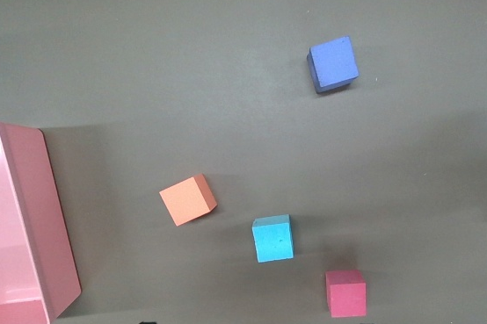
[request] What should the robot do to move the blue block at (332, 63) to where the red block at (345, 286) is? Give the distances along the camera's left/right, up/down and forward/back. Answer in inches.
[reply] right 1.2, down 13.3 and forward 2.5
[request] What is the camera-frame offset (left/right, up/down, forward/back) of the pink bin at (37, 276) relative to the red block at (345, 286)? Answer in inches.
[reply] left 18.6, up 1.0 and back 1.9
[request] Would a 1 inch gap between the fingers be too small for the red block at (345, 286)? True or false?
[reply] True
